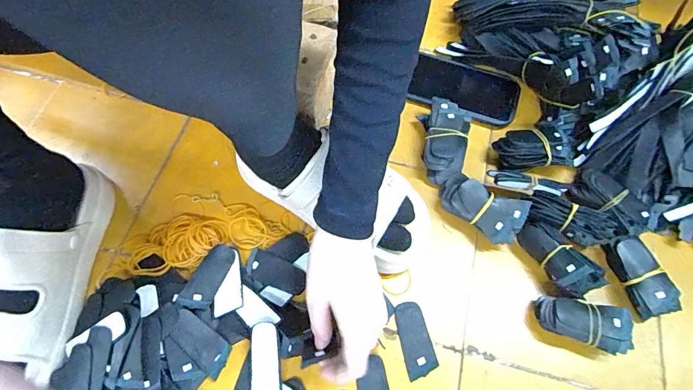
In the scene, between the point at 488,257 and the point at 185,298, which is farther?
the point at 488,257

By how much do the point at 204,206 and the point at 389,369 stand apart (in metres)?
0.279

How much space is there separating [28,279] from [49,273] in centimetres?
2.1

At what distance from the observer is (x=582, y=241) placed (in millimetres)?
447

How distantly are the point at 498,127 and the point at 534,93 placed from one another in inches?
2.93

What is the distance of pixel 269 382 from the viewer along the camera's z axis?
39.6 centimetres

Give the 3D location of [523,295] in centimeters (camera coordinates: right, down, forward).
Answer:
(19.4, 11.0, 44.8)

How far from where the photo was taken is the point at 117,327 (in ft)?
1.258

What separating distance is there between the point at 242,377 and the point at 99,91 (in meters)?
0.429

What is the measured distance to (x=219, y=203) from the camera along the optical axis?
18.85 inches

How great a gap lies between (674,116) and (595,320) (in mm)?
242

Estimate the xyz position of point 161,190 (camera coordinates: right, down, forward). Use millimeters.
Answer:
(-231, -6, 486)

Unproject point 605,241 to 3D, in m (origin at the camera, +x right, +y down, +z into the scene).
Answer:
(0.280, 0.050, 0.442)

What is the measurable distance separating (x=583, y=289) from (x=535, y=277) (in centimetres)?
4.7

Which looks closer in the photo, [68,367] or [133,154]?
[68,367]

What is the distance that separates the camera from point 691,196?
46.2cm

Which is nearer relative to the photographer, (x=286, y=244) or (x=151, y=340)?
(x=151, y=340)

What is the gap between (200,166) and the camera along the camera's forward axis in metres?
0.501

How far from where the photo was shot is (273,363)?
39.8 cm

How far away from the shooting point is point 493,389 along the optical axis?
40.9 centimetres

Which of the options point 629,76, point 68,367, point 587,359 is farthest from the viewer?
point 629,76

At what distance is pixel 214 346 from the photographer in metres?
0.409

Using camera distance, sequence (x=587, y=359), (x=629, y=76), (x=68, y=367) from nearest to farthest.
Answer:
(x=68, y=367) → (x=587, y=359) → (x=629, y=76)
